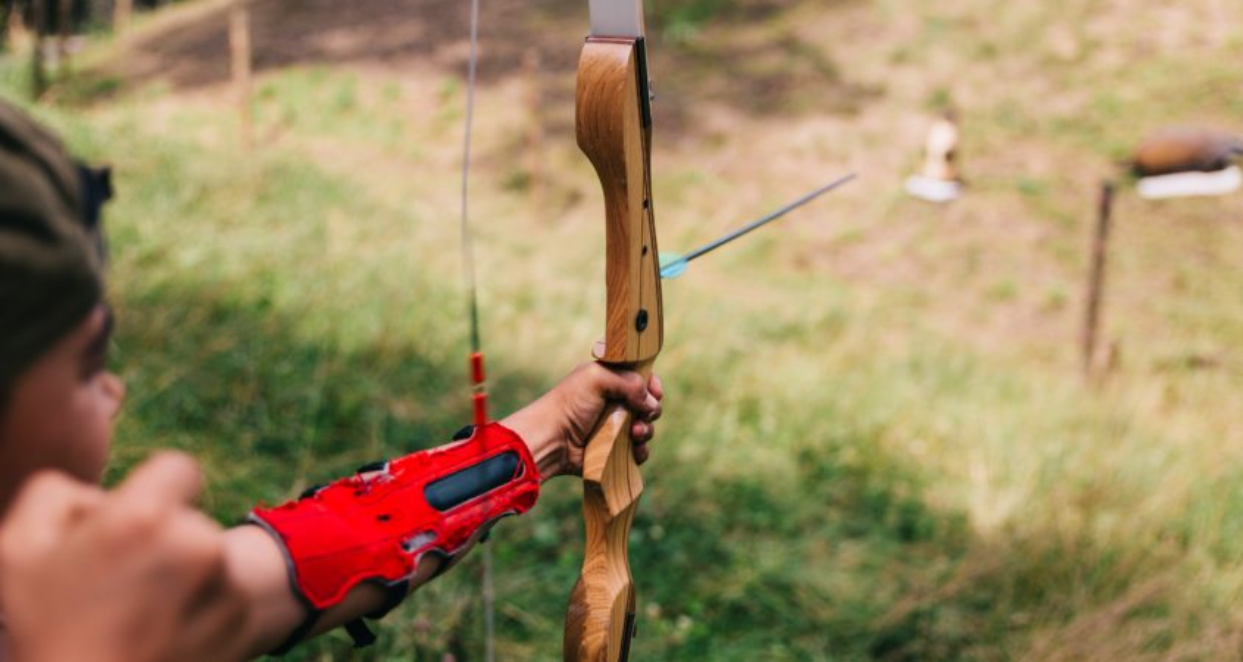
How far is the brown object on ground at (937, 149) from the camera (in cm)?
410.2
